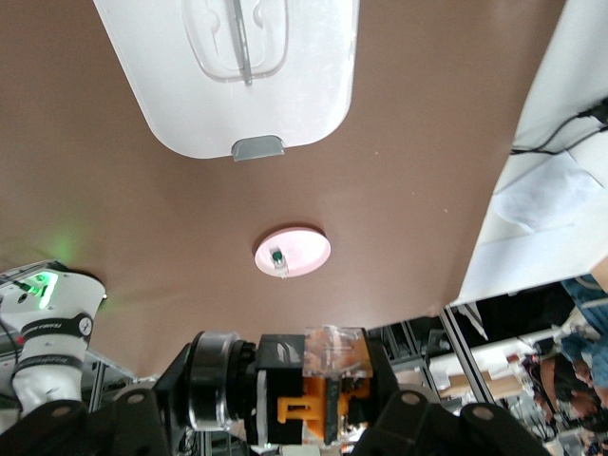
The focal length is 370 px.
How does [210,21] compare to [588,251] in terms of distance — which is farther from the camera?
[588,251]

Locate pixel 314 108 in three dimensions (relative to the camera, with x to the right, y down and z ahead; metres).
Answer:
(0.009, -0.143, 0.426)

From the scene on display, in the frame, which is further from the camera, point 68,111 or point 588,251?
point 588,251

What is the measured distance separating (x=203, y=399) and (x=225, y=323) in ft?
3.422

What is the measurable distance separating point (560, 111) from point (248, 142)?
63.6 centimetres

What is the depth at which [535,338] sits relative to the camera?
190.3 centimetres

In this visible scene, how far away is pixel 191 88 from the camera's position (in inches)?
14.95

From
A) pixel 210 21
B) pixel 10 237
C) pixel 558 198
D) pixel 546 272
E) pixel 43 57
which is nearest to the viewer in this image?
pixel 210 21

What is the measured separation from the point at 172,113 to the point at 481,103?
1.753 ft

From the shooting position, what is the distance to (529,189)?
877 millimetres

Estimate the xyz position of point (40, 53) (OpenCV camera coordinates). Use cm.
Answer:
(-34.3, -22.9, 47.0)

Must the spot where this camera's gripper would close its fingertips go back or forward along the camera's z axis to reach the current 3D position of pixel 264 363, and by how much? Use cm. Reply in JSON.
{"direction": "back", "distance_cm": 4.1}

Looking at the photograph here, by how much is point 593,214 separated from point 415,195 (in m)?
0.601

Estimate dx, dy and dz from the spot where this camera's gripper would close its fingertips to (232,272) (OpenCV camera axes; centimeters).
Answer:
(-17.6, 3.8, 75.6)

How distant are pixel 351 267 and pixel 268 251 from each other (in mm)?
257

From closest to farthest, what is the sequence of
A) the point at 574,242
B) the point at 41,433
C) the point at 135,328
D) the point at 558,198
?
the point at 41,433, the point at 558,198, the point at 135,328, the point at 574,242

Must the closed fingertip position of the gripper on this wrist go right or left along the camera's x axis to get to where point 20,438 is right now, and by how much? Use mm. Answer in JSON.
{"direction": "left", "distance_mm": 62}

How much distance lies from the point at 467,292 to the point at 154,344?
1049 mm

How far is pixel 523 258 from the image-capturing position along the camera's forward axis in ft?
3.789

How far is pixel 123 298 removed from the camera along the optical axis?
3.033ft

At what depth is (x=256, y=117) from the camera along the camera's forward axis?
1.373 ft

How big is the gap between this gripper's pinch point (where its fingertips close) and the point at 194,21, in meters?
0.322

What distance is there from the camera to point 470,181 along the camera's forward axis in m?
0.816

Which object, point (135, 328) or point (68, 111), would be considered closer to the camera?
point (68, 111)

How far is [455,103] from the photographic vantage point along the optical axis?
644 millimetres

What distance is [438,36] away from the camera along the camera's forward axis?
0.546m

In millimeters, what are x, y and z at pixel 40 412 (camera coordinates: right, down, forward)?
(-75, 51, 103)
